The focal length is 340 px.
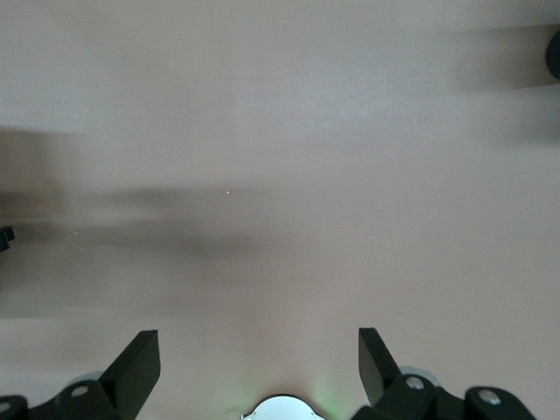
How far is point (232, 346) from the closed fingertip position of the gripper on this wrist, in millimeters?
605

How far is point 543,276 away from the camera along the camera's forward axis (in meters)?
0.66

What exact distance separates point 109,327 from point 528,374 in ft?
2.94

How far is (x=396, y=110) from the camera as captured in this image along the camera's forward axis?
1.971 ft

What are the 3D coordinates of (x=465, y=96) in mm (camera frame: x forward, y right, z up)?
(592, 322, 202)

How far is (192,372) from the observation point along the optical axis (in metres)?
0.73

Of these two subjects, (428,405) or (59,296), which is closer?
(428,405)

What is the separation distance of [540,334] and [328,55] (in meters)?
0.70

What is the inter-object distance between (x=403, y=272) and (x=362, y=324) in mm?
137

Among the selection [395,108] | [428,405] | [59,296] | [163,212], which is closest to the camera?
[428,405]

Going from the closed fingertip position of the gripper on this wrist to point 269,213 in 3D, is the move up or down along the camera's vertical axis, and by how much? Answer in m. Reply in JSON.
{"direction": "up", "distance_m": 0.055}

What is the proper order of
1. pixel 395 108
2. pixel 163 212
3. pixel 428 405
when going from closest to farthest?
pixel 428 405, pixel 395 108, pixel 163 212

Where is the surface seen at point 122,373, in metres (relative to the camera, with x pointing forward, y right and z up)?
(0.115, -0.055, -0.055)

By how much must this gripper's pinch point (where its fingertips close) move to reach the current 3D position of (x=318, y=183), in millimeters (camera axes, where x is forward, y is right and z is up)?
(470, 78, 112)

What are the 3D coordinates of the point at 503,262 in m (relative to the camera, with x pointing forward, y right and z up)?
(0.657, 0.433, -0.099)

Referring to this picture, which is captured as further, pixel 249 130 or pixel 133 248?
pixel 133 248

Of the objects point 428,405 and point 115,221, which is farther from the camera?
point 115,221

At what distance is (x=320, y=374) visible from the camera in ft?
2.38

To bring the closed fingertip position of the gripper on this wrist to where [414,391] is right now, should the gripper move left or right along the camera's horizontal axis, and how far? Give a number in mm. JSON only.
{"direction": "right", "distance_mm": 50}

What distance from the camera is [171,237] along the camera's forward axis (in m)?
0.67

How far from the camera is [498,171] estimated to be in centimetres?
61.8

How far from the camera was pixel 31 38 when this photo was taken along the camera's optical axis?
1.940 ft

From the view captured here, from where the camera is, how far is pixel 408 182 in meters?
0.63

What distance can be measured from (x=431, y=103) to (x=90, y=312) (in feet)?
2.60

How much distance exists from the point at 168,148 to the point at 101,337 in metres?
0.44

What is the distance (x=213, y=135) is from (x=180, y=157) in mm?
74

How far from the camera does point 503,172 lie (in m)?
0.62
